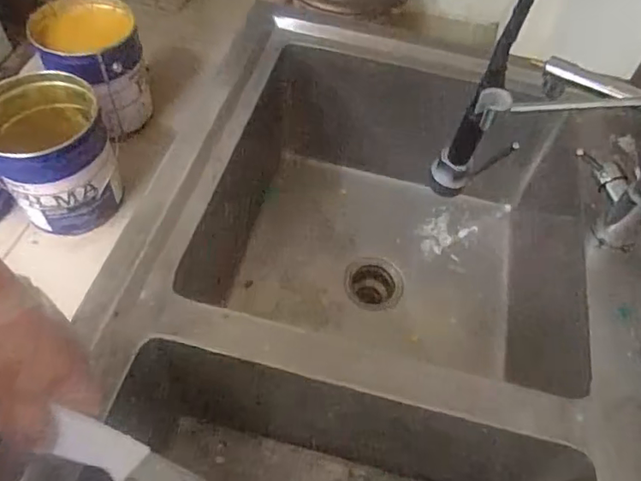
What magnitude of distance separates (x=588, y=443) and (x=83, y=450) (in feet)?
1.615

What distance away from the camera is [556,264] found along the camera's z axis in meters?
1.043

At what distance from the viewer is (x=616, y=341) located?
65.5 cm

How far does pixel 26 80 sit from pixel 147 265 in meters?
1.072

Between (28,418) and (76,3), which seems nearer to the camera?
(28,418)

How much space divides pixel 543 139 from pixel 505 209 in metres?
0.180

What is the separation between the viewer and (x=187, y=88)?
2119 mm

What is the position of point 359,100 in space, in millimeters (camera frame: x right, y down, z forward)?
(75, -269, 1012)

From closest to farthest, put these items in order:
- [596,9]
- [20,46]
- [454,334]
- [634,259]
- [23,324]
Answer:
[23,324], [634,259], [596,9], [454,334], [20,46]

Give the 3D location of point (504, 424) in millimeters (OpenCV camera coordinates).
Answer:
(196, 191, 600)

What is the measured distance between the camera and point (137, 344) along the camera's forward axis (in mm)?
625

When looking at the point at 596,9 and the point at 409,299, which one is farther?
the point at 409,299

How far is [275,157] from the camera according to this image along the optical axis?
1081mm

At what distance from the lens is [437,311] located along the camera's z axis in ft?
3.378

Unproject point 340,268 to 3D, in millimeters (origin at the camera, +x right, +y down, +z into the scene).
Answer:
(38, 48, 1054)

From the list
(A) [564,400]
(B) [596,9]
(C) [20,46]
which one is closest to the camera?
(A) [564,400]

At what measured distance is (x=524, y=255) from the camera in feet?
3.528

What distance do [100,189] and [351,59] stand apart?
0.910 meters

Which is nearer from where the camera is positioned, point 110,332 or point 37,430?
point 37,430

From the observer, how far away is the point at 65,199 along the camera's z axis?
1.464 m

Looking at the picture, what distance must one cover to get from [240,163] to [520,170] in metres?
0.542

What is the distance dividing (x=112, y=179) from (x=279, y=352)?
1138 mm

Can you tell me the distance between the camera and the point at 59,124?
1.532 metres
